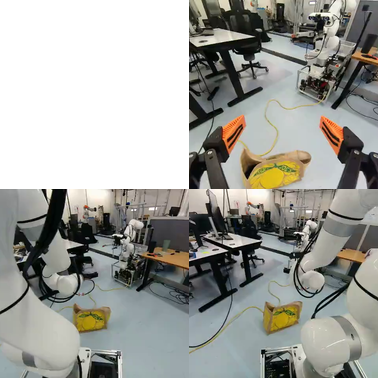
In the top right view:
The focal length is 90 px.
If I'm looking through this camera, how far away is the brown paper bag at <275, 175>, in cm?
63.8
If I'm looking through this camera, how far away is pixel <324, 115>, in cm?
121.3
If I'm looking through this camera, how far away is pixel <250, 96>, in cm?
151.6
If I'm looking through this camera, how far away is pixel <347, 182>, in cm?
7.5
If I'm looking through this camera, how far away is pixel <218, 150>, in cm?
10.7
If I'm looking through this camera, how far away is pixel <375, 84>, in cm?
133.8
